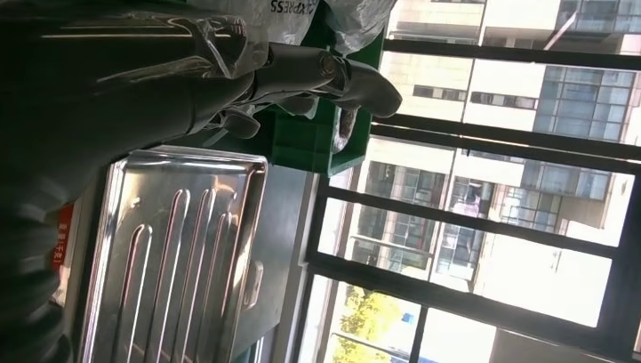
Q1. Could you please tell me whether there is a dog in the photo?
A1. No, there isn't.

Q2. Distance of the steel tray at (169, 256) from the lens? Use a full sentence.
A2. The steel tray at (169, 256) is at a depth of 0.31 metres.

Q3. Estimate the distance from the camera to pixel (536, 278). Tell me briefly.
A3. Pixel (536, 278) sits 1.97 metres from the camera.

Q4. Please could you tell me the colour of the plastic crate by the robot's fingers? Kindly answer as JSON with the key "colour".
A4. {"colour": "green"}

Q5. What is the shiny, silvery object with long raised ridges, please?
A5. A metal tray or lid

